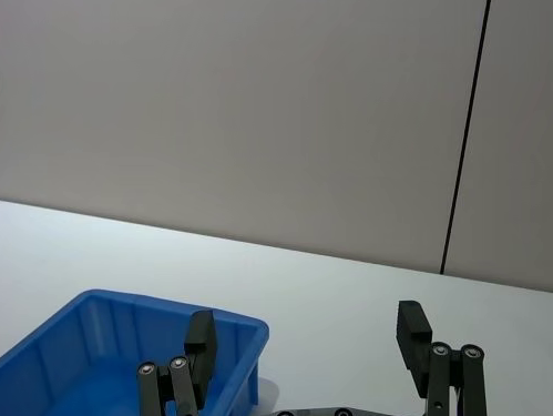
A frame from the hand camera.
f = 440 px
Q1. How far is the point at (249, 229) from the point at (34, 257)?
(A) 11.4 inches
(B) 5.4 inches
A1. (A) 11.4 inches

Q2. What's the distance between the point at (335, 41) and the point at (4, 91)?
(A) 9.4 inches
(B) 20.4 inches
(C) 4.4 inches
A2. (B) 20.4 inches

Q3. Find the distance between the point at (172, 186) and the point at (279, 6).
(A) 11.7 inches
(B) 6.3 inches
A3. (A) 11.7 inches

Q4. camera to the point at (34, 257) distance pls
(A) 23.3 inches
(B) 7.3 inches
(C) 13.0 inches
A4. (A) 23.3 inches

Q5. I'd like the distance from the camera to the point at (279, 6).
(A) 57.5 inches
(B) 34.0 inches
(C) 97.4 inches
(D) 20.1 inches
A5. (D) 20.1 inches

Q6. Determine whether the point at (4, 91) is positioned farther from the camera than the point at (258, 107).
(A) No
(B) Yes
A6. (B) Yes

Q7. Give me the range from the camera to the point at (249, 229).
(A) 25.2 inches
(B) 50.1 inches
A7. (A) 25.2 inches

